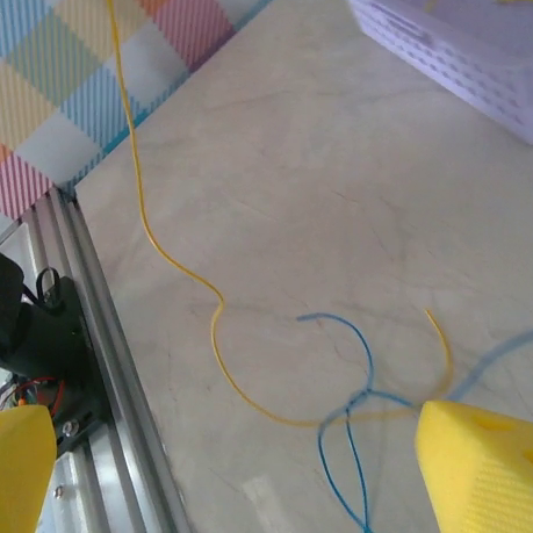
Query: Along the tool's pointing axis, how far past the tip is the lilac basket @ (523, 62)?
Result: Approximately 19.5 centimetres.
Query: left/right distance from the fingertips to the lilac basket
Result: Approximately 15.5 centimetres right.
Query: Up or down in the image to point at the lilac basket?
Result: Needs to go up.
